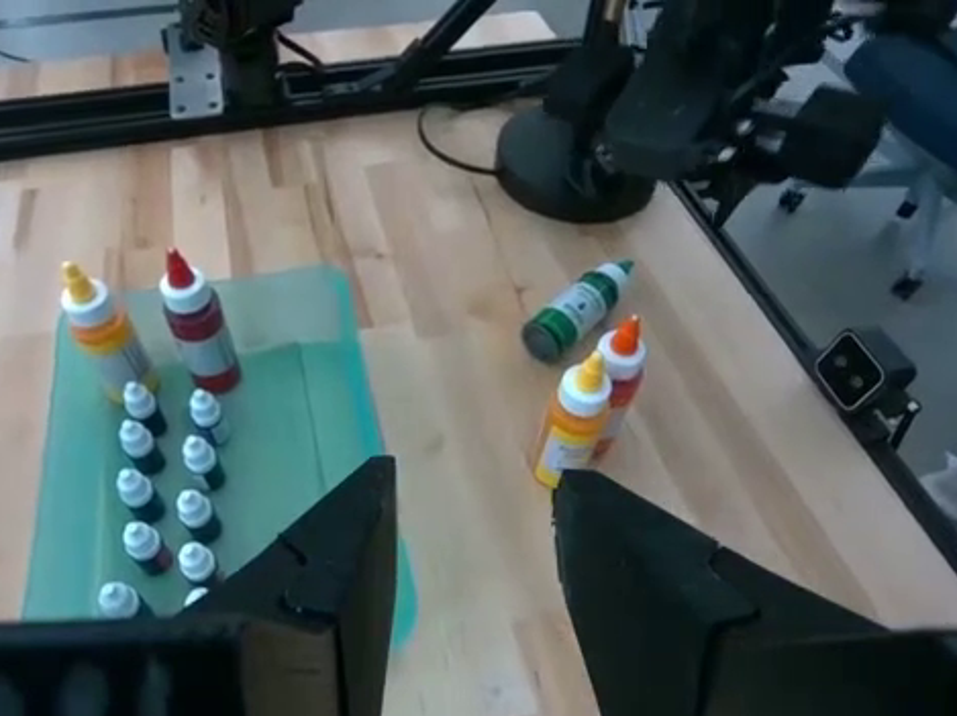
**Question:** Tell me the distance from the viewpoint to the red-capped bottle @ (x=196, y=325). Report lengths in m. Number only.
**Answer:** 0.412

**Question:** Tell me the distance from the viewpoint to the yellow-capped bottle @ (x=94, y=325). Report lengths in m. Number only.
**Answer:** 0.394

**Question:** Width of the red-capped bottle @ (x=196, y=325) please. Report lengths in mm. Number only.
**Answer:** 35

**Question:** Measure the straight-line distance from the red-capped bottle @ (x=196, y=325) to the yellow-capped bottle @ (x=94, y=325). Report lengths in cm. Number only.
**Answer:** 5.8

